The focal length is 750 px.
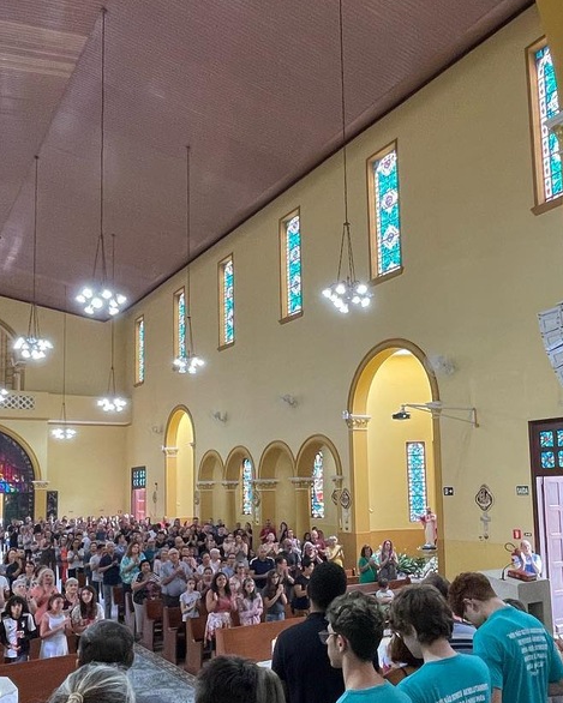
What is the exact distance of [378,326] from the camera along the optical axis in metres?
12.5

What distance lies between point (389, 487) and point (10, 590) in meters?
8.29

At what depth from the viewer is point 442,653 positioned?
2.25 m

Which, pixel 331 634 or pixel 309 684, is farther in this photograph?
pixel 309 684

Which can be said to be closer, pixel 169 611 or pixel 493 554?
pixel 169 611

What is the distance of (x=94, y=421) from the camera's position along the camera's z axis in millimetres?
23933

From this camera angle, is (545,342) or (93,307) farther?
(93,307)

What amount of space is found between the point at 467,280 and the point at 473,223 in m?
0.79

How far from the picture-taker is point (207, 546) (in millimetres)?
11130

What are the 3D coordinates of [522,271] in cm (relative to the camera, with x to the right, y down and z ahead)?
(317, -101, 978)

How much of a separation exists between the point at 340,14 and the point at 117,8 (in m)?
3.07

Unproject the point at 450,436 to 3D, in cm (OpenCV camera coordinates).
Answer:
(248, 126, 1073)

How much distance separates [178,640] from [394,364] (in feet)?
27.1

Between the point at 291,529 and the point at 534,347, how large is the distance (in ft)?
22.7

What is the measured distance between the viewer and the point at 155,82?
12.5 m

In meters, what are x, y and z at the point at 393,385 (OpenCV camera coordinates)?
(2.25, 0.73, 14.85)

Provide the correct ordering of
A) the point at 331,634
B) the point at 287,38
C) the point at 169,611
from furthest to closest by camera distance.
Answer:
the point at 287,38 → the point at 169,611 → the point at 331,634

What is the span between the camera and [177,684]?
6714mm

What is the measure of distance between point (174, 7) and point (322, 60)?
2.25m

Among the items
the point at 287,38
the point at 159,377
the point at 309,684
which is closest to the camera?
the point at 309,684

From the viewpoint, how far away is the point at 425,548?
37.1 feet

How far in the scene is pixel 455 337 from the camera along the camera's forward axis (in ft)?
35.4

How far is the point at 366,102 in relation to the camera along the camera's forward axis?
12.5 metres
